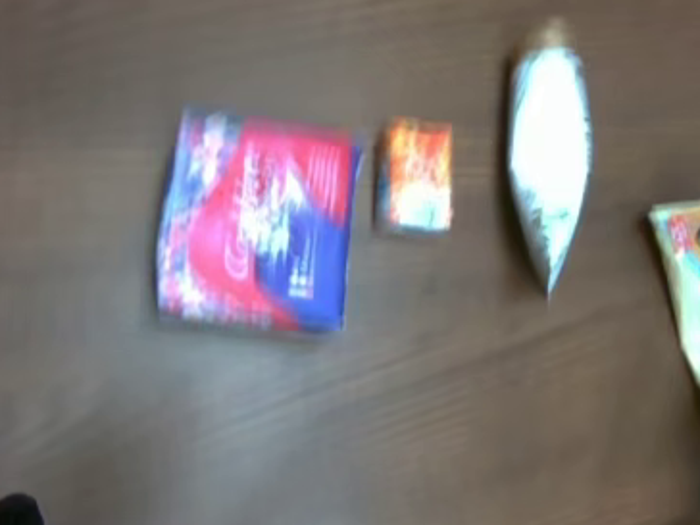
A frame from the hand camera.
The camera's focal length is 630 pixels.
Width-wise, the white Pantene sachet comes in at 2.6 in.
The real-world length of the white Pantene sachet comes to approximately 8.9 in.
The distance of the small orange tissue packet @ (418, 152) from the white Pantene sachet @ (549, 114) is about 4.3 in.
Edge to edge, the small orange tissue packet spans 2.1 in.
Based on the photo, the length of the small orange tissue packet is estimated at 3.4 in.
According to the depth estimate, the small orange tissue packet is 18.3 in from the camera.
